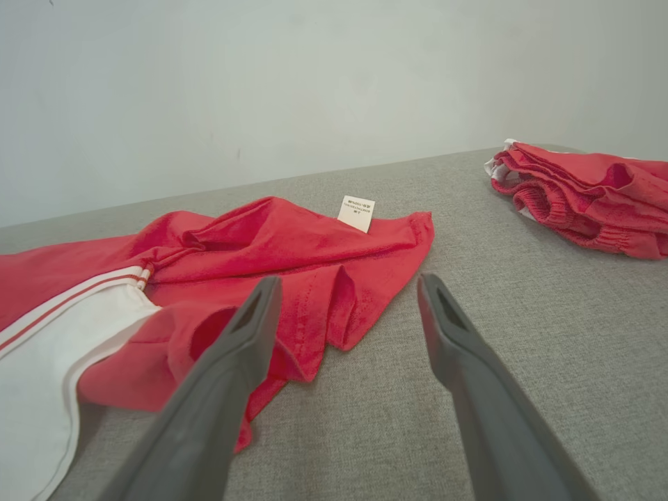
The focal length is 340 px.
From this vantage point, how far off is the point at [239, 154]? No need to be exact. It's about 0.60 m away.
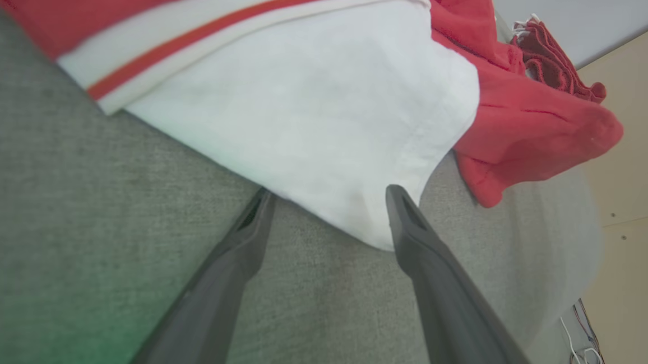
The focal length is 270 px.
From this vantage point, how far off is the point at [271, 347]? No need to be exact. It's about 0.08 m away.
